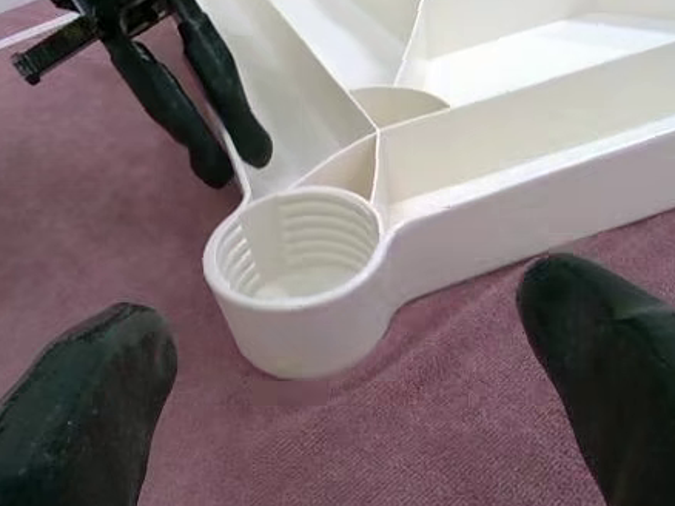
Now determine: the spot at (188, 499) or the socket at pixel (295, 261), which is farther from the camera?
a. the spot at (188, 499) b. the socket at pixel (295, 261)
b
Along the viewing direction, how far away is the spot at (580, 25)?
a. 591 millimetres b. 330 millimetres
b
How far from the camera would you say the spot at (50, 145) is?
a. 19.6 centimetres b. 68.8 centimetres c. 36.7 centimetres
c
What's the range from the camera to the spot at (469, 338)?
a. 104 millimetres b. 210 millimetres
b
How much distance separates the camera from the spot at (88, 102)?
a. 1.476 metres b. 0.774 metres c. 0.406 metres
c
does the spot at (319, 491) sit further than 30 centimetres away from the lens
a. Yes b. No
b
